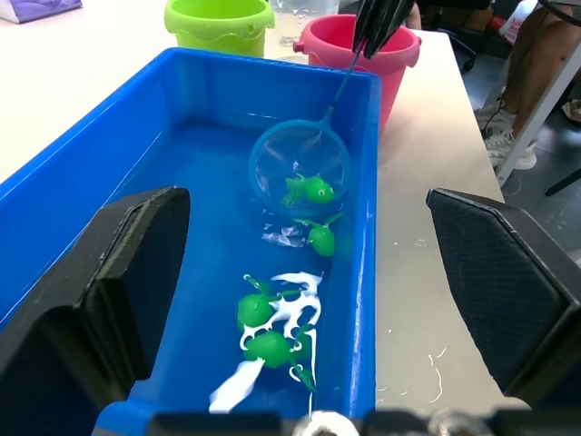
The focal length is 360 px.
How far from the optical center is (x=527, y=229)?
0.216 feet

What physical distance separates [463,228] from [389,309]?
0.493ft

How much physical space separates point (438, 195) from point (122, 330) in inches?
3.15

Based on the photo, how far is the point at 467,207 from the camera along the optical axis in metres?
0.08

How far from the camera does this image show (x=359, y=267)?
0.531 feet

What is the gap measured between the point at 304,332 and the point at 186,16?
12.08 inches

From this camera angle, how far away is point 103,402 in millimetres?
64

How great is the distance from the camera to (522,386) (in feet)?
0.21

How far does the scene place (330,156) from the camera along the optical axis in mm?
270

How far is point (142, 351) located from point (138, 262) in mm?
17

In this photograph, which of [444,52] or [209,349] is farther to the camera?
[444,52]

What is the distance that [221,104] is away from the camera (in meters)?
0.33

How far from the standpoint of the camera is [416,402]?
0.18 meters

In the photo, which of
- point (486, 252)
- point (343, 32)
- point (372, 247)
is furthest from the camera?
point (343, 32)

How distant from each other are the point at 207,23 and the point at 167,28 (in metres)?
0.05

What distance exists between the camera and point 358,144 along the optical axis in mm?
240

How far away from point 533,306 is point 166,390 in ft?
0.55

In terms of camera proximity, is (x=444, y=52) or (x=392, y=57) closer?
(x=392, y=57)

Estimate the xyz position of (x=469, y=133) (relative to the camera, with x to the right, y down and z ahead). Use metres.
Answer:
(0.206, -0.098, 0.400)

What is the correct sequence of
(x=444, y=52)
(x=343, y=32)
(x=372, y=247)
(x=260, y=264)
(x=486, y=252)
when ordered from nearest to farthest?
1. (x=486, y=252)
2. (x=372, y=247)
3. (x=260, y=264)
4. (x=343, y=32)
5. (x=444, y=52)

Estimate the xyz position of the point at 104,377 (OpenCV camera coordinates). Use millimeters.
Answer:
(-32, 28, 62)

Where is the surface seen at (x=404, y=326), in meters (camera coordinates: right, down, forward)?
(0.069, 0.064, 0.212)
